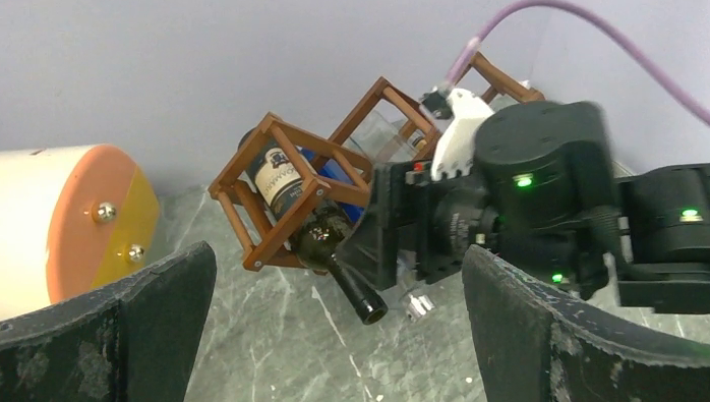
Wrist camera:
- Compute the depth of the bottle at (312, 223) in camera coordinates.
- Roughly 474 mm from the viewpoint.
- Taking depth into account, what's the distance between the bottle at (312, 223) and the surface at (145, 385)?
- About 374 mm apart.
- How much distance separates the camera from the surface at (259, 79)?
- It's 685 mm away.
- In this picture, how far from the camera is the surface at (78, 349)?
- Close to 76 mm.
